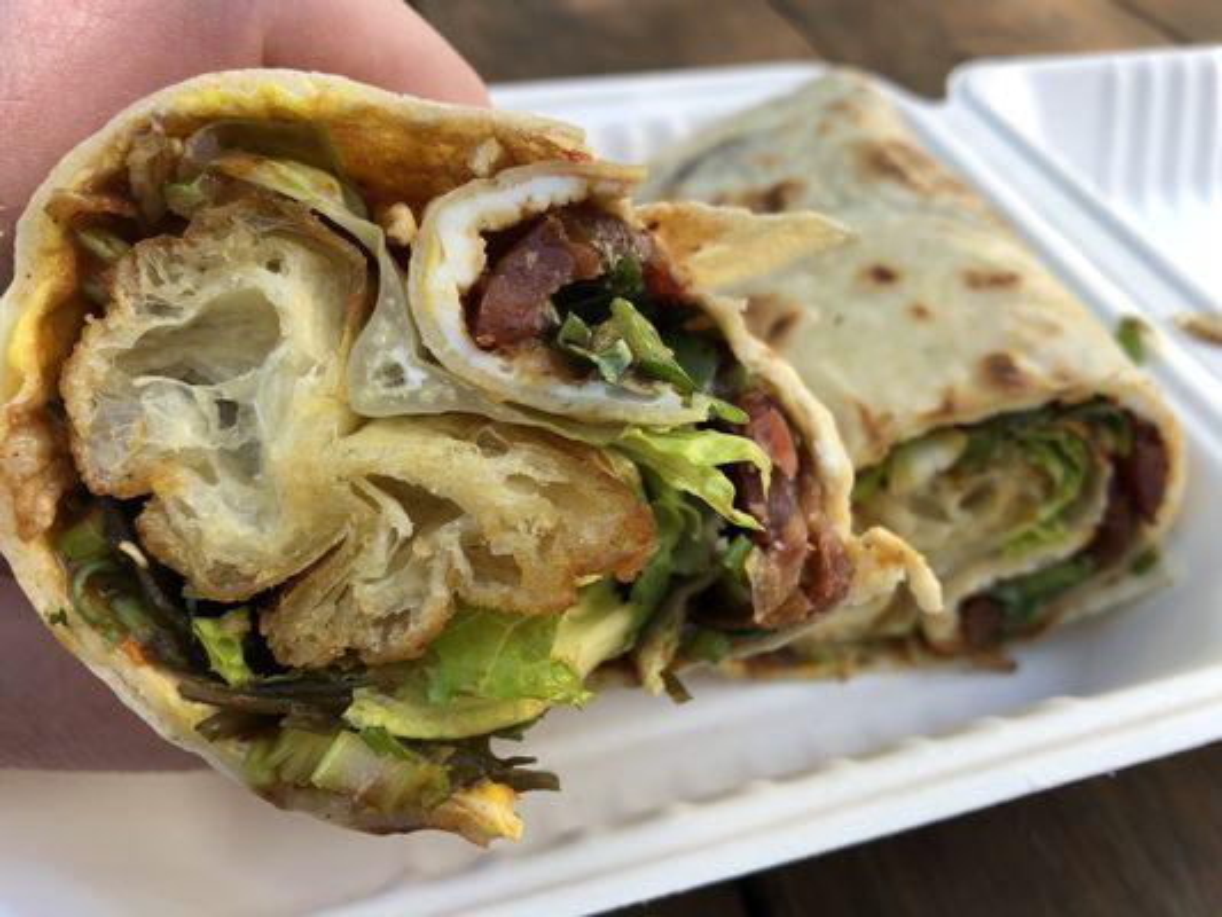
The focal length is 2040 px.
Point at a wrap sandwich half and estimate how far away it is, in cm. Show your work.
Location: (943, 379)
Endpoints: (778, 104), (1085, 613)
Apparent size = √((1085 − 778)² + (613 − 104)²) = 594 px
Physical size ≈ 9.5 cm
Distance = focal length × physical size ÷ apparent size = 2040 × 9.5 ÷ 594 = 32.6 cm
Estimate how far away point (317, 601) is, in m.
0.228
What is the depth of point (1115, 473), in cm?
32.5
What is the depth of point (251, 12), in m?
0.261
